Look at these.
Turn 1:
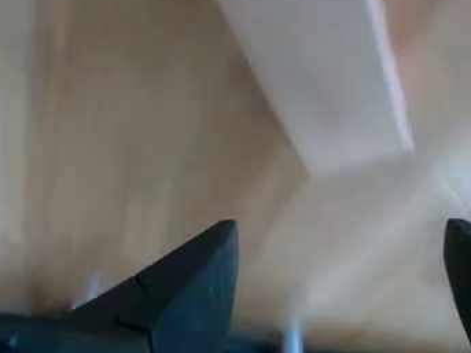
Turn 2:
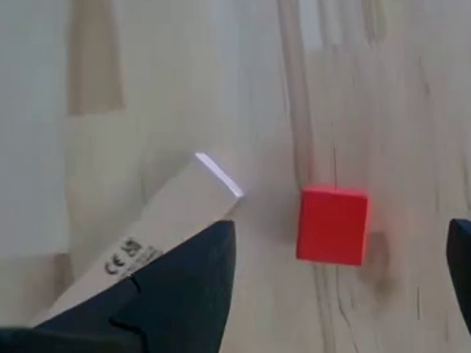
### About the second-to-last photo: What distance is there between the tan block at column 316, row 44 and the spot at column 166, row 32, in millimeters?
Around 39 mm

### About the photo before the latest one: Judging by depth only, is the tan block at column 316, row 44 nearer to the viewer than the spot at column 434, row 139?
Yep

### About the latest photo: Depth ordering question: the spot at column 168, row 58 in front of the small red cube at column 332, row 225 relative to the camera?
Nope

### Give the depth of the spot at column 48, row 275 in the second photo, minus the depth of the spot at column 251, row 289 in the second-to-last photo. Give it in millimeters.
39 mm

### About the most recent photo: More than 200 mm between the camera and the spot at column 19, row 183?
Yep

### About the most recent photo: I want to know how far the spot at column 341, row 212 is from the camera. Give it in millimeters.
Around 187 mm

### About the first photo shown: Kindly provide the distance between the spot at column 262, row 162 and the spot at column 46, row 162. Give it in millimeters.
Around 69 mm

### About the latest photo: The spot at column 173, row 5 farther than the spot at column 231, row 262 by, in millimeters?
Around 130 mm

